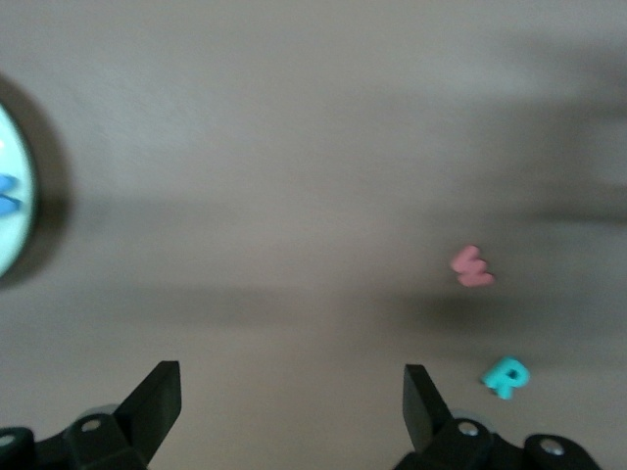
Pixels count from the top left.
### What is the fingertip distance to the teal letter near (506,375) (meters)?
roughly 0.252 meters

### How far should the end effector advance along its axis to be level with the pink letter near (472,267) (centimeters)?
roughly 15.9 centimeters

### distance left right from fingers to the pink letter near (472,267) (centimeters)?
right 14.2 centimeters

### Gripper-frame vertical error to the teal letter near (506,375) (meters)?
down 0.073 meters

